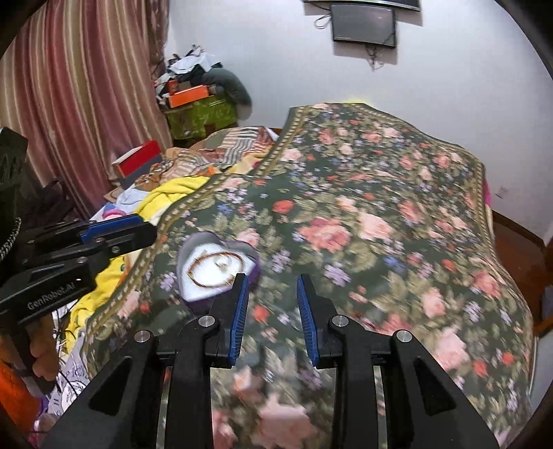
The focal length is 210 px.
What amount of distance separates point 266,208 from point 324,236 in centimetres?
10.6

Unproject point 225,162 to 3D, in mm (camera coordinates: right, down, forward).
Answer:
(-206, -310, 961)

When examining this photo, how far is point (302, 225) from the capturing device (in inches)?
10.95

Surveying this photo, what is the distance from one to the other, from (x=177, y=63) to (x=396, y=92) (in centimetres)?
155.5

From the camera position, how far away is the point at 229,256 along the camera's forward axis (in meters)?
0.254

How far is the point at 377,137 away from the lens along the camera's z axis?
23.42 inches

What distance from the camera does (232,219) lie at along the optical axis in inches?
12.89

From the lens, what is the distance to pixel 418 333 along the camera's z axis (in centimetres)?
17.1

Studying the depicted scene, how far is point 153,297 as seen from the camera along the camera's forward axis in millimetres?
235

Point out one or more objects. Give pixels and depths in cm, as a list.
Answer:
- heart-shaped box (215,267): 24.2 cm

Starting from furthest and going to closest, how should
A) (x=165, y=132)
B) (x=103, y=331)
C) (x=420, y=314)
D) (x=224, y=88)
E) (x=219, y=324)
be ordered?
1. (x=165, y=132)
2. (x=224, y=88)
3. (x=103, y=331)
4. (x=420, y=314)
5. (x=219, y=324)

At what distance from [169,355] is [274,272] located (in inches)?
7.99

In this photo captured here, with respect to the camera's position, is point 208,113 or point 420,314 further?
point 208,113

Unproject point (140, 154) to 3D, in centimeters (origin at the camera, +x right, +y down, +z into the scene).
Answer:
(-71.6, -41.2, 97.4)

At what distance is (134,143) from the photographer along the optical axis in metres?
1.421

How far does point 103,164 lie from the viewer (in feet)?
4.057

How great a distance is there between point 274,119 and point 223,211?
1.508 meters

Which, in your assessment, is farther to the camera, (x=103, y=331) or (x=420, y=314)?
(x=103, y=331)
